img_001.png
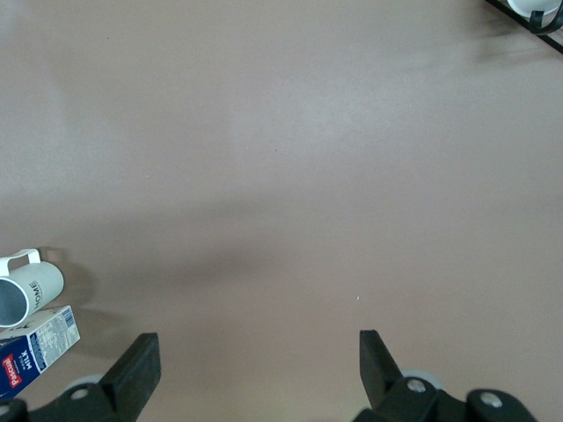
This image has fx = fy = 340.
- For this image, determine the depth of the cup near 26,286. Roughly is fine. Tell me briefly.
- That's 54 centimetres.
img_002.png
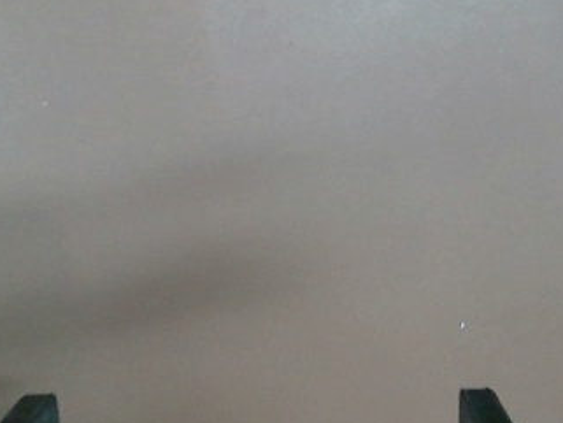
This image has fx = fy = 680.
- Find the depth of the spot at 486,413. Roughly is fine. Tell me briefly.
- 14 centimetres or so.
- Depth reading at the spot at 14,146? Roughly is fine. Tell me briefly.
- 63 centimetres.
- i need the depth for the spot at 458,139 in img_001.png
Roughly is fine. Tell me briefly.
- The camera is 58 centimetres from the spot at 458,139 in img_001.png.
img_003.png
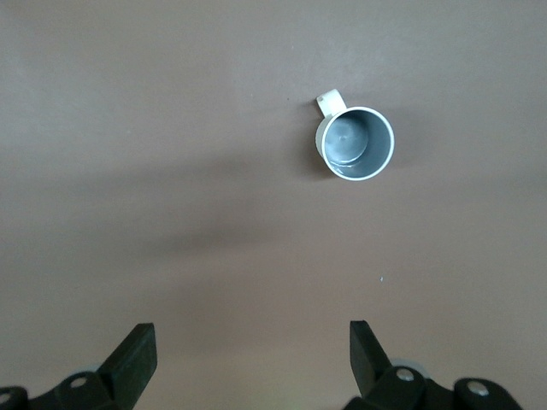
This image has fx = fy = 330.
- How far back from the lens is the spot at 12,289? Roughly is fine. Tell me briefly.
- I'd estimate 54 centimetres.
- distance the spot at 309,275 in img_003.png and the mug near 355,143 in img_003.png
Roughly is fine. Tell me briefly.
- Somewhere around 21 centimetres.
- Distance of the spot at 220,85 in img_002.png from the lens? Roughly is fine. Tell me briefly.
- Close to 61 centimetres.
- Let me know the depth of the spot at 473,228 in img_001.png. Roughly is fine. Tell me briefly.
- Close to 61 centimetres.
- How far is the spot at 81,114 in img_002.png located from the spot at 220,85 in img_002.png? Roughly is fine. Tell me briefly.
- Roughly 13 centimetres.
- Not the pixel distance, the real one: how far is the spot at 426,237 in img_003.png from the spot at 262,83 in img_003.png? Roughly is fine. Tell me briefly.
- Just about 33 centimetres.
